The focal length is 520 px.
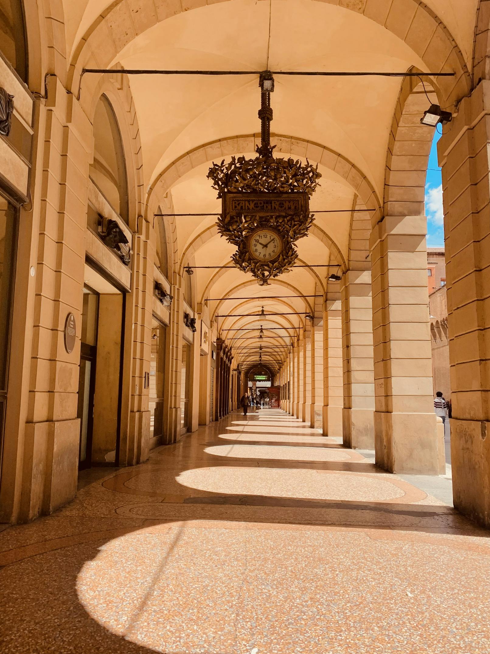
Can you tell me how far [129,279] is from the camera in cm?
956

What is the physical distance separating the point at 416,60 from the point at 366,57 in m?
1.15

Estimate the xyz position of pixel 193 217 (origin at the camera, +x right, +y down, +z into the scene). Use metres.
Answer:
(-1.47, -3.11, 14.81)

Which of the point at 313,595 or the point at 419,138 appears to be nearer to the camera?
the point at 313,595

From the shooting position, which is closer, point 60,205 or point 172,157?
point 60,205

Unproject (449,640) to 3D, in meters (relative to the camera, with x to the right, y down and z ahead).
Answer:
(1.06, 1.63, 2.72)

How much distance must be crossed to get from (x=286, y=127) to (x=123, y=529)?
849 cm

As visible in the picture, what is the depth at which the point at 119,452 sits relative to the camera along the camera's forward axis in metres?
9.33

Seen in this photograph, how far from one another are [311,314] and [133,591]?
19.6 meters

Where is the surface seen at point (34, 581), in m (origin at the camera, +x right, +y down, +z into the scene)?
(-1.38, 1.67, 3.49)

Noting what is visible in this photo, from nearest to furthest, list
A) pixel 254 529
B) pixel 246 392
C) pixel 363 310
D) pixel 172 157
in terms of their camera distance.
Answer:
pixel 254 529 → pixel 172 157 → pixel 363 310 → pixel 246 392

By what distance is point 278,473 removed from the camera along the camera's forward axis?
27.8ft

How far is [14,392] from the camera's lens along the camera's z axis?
203 inches

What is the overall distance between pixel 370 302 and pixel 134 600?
1171cm

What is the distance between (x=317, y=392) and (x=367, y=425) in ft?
30.6

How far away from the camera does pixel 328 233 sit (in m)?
14.5

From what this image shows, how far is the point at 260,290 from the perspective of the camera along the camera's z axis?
89.5 ft

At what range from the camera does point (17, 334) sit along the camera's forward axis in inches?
206

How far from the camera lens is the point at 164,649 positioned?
102 inches

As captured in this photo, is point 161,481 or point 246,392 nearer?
point 161,481

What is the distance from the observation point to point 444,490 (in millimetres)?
7250

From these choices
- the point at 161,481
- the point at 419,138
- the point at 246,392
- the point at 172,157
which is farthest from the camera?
the point at 246,392

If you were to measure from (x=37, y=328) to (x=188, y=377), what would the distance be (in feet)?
42.3
